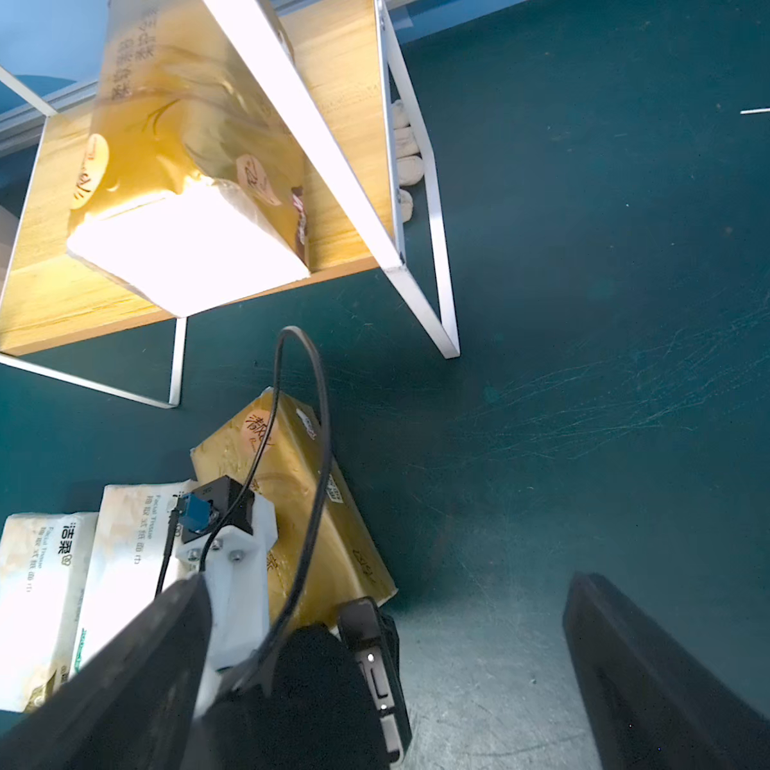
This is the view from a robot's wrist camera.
Measured against the claw, the cream-white tissue pack near (36,589) lies left.
The z-distance from the camera to the cream-white tissue pack near (36,589) is 36cm.
